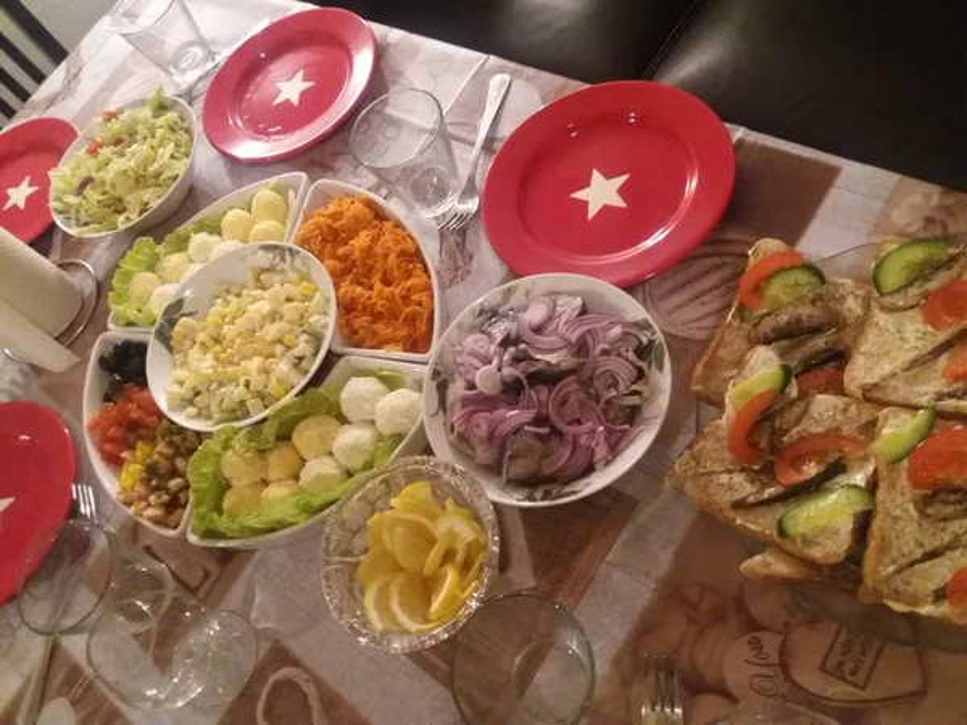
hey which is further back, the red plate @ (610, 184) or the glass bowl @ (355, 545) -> The red plate.
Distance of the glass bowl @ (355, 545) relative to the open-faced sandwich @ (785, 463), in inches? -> 14.2in.
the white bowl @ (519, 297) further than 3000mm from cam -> No.
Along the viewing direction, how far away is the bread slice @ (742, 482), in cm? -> 102.4cm.
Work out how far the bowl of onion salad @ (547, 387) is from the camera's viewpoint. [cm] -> 112.4cm.
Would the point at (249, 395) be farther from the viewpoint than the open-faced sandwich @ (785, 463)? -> Yes.
